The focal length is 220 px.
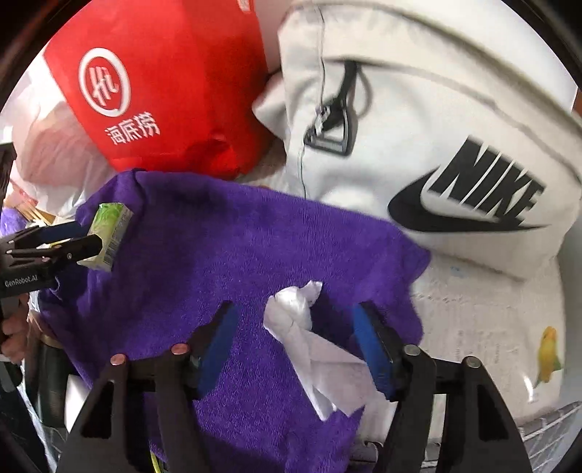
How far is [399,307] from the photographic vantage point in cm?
11.6

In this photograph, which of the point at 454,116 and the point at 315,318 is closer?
the point at 454,116

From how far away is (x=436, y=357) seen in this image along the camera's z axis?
12.6cm

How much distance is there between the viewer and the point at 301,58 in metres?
0.113

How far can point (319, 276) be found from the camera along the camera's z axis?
0.517 feet

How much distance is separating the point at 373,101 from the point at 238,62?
0.124 metres

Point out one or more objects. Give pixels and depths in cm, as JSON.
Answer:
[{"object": "pale grey Nike bag", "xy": [418, 127], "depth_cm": 9.8}, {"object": "crumpled white tissue", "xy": [302, 328], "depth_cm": 12.9}, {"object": "purple towel", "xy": [226, 255], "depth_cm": 17.6}, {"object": "green tissue pack", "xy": [109, 233], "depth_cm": 17.5}]

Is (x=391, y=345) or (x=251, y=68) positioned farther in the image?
(x=251, y=68)

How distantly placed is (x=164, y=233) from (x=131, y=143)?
114 mm

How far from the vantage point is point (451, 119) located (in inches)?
3.42

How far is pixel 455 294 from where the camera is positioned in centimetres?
14.5

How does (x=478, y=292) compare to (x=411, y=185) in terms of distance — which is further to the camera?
(x=478, y=292)

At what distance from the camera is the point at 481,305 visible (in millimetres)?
137

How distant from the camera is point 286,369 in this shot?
0.131 m

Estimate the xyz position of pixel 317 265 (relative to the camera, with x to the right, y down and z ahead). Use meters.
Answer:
(0.015, 0.012, 0.159)

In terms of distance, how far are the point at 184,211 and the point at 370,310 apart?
188mm

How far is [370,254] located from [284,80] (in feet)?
0.461

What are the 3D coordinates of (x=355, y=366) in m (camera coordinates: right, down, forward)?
(0.031, 0.060, 0.099)
